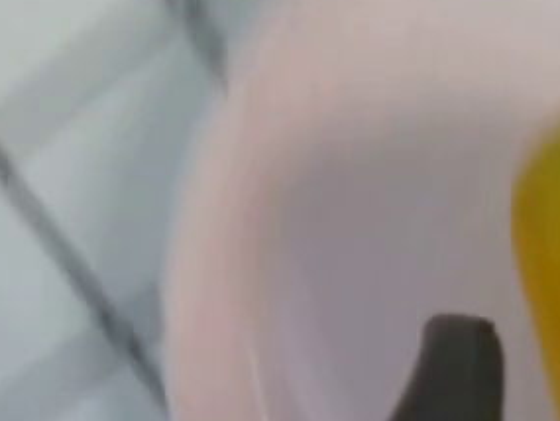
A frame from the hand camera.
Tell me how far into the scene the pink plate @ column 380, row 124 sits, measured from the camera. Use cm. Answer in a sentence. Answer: Looking through the camera, the pink plate @ column 380, row 124 is about 21.1 centimeters away.
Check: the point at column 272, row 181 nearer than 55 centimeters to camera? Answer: yes
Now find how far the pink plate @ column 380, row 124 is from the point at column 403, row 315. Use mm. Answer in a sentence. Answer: In the real scene, the point at column 403, row 315 and the pink plate @ column 380, row 124 are separated by 38 millimeters, point to point.
